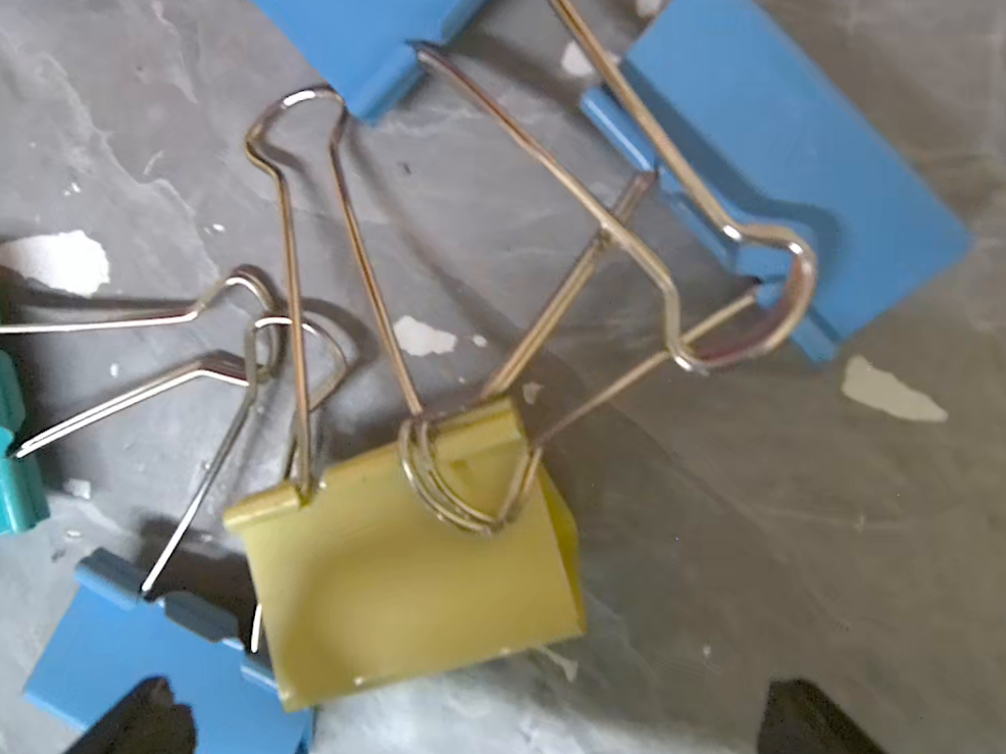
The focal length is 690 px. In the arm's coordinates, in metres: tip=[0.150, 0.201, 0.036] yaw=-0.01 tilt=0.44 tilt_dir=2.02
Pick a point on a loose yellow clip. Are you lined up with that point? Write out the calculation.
Loose yellow clip: at (404, 572)
Where the gripper would land: (480, 672)
Gap right in the picture ≈ -0.013 m
Gap up in the picture ≈ 0.014 m
Picture right, in the arm's axes = (cos(yaw), sin(yaw)) = (cos(-0.01), sin(-0.01)) = (1.000, -0.010)
Picture up, in the arm's axes = (-sin(yaw), cos(yaw)) = (0.010, 1.000)
Move = gap right × picture right + gap up × picture up = -0.013 × (1.000, -0.010) + 0.014 × (0.010, 1.000) = (-0.013, 0.014) m
Target = tip + move = (0.150, 0.201) + (-0.013, 0.014) = (0.137, 0.215) m
Distance to move = √((-0.013)² + 0.014²) = 0.019 m
Lined up (within 0.02 m)? 0.019 < 0.02, so yes
